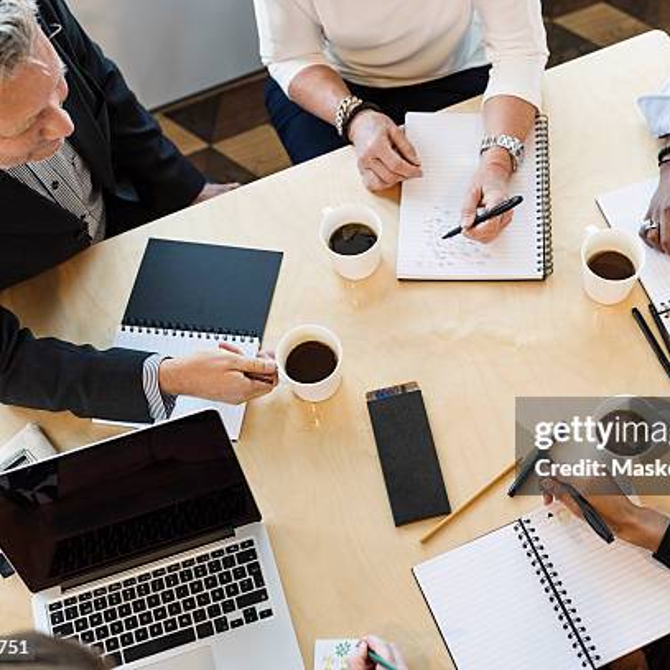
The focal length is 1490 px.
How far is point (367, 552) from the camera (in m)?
1.870
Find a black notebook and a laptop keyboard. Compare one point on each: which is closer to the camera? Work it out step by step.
Black notebook: pixel (200, 307), depth: about 205.7 cm
Laptop keyboard: pixel (167, 604), depth: about 185.6 cm
Compare the depths: 185.6 < 205.7
Answer: laptop keyboard
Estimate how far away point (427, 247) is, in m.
2.073
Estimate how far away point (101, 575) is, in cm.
187.4
